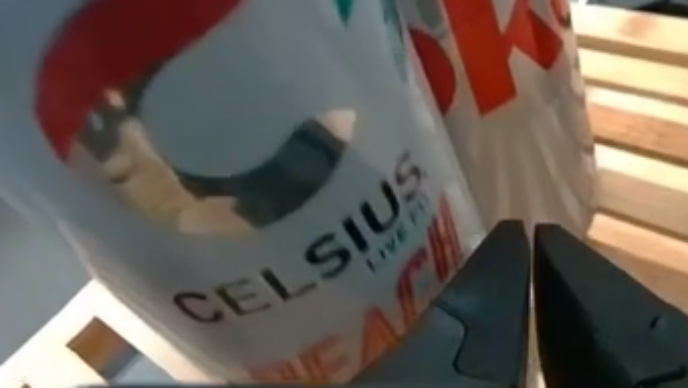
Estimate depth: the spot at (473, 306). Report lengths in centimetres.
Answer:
7.3 centimetres.
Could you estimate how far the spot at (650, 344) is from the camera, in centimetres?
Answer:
6.1 centimetres.
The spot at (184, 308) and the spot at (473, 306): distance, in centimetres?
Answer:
5.3 centimetres.
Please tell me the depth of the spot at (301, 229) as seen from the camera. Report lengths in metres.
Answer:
0.102 metres.
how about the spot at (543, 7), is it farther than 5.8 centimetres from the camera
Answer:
Yes.
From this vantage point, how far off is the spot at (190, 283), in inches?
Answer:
4.1 inches.
